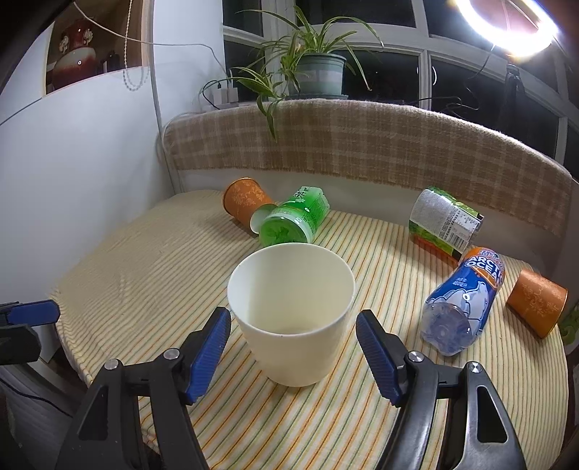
**Question:** What's nearer the camera in this picture, the upright white cup located at x=291, y=310 or the striped cloth located at x=145, y=260?
**Answer:** the upright white cup

**Question:** Find the distance between the green bottle located at x=292, y=221 and the camera. In inches, please.
**Answer:** 9.7 inches

**Question:** Is the blue bottle located at x=463, y=303 nearer than 11 inches to the camera or not? Return a boolean.
**Answer:** true

**Question:** dist the blue bottle located at x=463, y=303 to the green bottle located at x=292, y=221? In inches, please.
**Answer:** 7.5 inches

